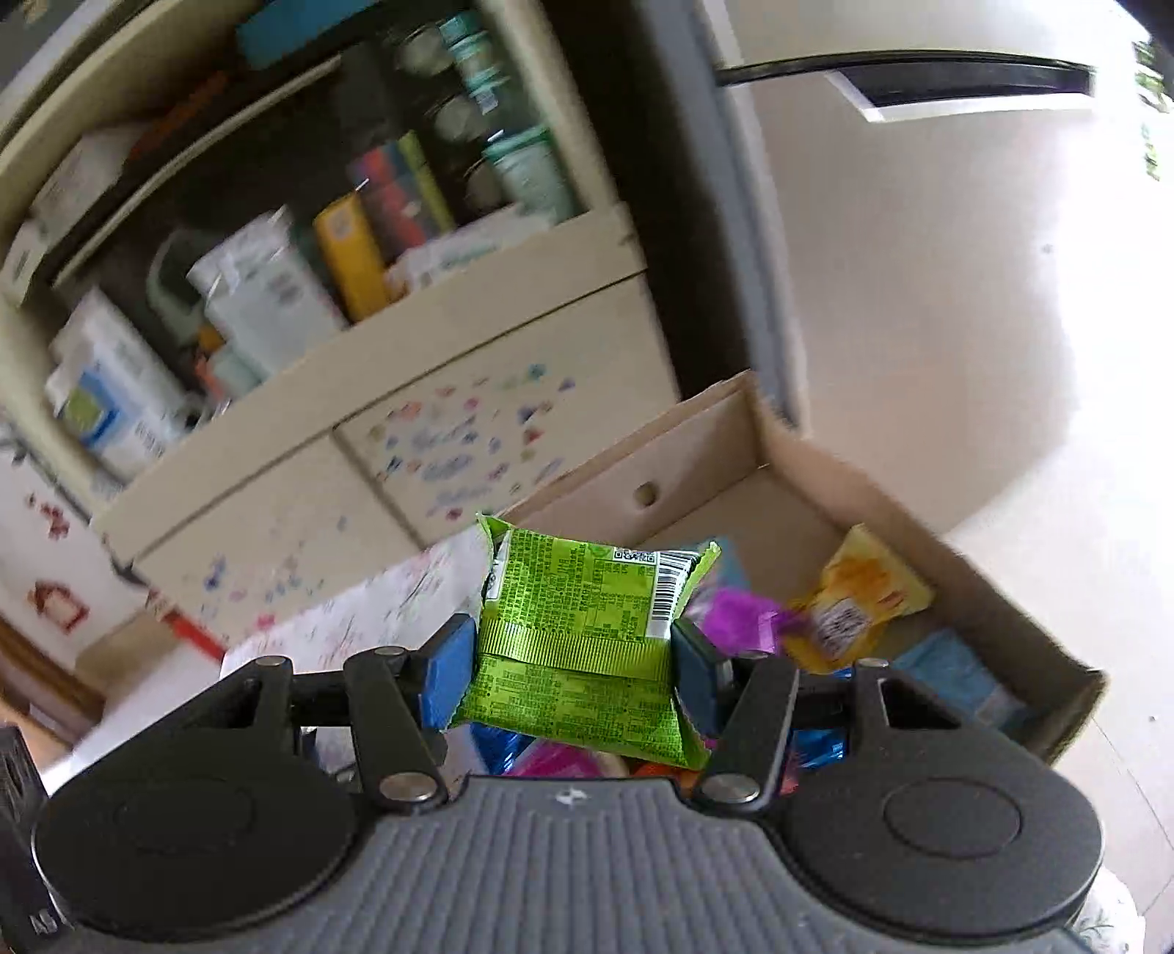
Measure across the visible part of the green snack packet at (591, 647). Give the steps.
True size ≈ 5.2 cm
Edge pixels: (580, 745), (603, 545)
Apparent size = √((603 − 580)² + (745 − 545)²) = 201 px
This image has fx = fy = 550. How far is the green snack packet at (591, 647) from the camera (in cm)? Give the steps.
Distance from the camera = focal length × true size / apparent size = 550 × 5.2 / 201 = 14.2 cm
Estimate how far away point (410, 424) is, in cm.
41.1
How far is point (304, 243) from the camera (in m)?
0.332
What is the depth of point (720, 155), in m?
0.324
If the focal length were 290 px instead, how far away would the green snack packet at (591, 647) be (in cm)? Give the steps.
Distance from the camera = focal length × true size / apparent size = 290 × 5.2 / 201 = 7.5 cm
